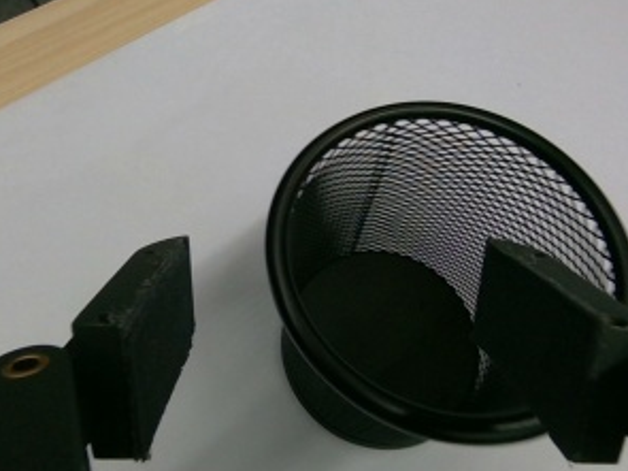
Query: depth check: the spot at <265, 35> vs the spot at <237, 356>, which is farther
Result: The spot at <265, 35>
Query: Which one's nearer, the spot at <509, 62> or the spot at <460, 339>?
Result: The spot at <460, 339>
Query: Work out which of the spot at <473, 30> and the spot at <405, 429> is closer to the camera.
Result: The spot at <405, 429>
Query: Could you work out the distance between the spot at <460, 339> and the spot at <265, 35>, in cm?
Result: About 21.7 centimetres
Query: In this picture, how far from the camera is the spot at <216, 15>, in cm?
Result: About 29.9 centimetres
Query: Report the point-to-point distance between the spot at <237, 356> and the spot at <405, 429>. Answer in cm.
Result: About 11.7 centimetres
